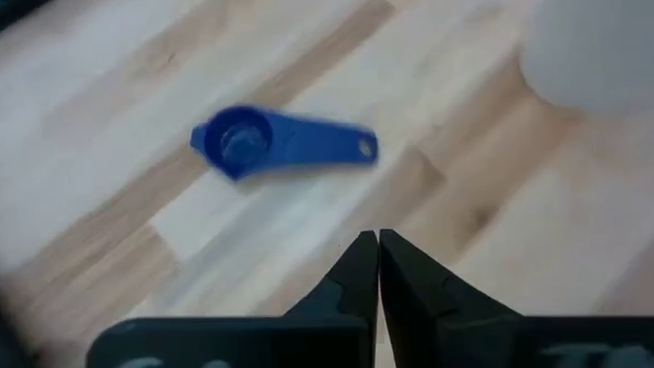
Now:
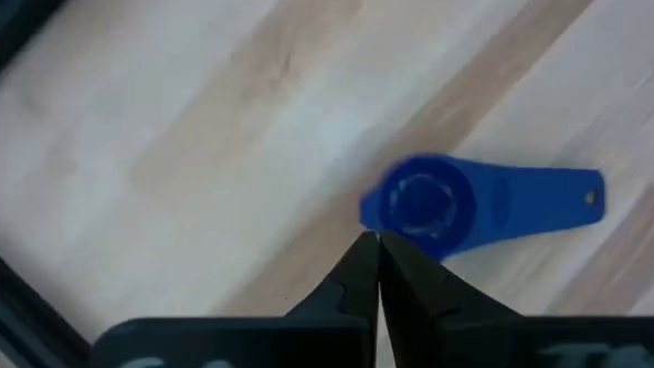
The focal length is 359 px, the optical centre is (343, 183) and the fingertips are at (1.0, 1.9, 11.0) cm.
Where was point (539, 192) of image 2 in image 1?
[320, 136]
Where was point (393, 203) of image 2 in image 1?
[222, 140]
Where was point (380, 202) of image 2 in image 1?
[206, 134]
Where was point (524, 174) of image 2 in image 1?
[311, 126]
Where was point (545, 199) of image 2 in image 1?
[324, 141]
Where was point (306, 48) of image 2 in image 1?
[188, 48]
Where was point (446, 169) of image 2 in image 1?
[257, 116]
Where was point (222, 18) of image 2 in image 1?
[134, 28]
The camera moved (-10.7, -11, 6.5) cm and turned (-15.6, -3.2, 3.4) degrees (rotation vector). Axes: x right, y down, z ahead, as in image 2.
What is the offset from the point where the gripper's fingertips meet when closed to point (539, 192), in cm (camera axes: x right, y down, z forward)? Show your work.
Match in image 1: (320, 136)
Lens distortion: small
Corrected for the turn = (320, 136) rotated by (15.6, 3.2, -3.4) degrees = (333, 31)
Shift in x = 333 - 539 = -206 px
Pixels from centre = 333 - 343 = -10 px
Depth = (focal length * move right - pixels from centre * move ahead) / shift = (359 * (-10.7) - (-10) * 6.5) / (-206) = (-3841.3 - (-65)) / (-206) = -3776.3 / (-206) = 18.3 cm
Right of the camera = (x - centre x) * depth / focal length = (539 - 343) * 18.3 / 359 = 10.0 cm
Down from the camera = (y - centre y) * depth / focal length = (192 - 183) * 18.3 / 359 = 0.5 cm
Offset = (right, down, depth) - fingertips = (10.0, 0.5, 18.3) - (1.0, 1.9, 11.0) = (9.0, -1.4, 7.3) cm
Would closing now pinch that exact spot? no
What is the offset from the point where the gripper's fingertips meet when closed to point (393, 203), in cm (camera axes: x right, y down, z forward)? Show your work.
Match in image 1: (222, 140)
Lens distortion: small
Corrected for the turn = (222, 140) rotated by (15.6, 3.2, -3.4) degrees = (231, 44)
Shift in x = 231 - 393 = -162 px
Pixels from centre = 231 - 343 = -112 px
Depth = (focal length * move right - pixels from centre * move ahead) / shift = (359 * (-10.7) - (-112) * 6.5) / (-162) = (-3841.3 - (-728)) / (-162) = -3113.3 / (-162) = 19.2 cm
Right of the camera = (x - centre x) * depth / focal length = (393 - 343) * 19.2 / 359 = 2.7 cm
Down from the camera = (y - centre y) * depth / focal length = (203 - 183) * 19.2 / 359 = 1.1 cm
Offset = (right, down, depth) - fingertips = (2.7, 1.1, 19.2) - (1.0, 1.9, 11.0) = (1.7, -0.8, 8.2) cm
Would closing now pinch that exact spot? no
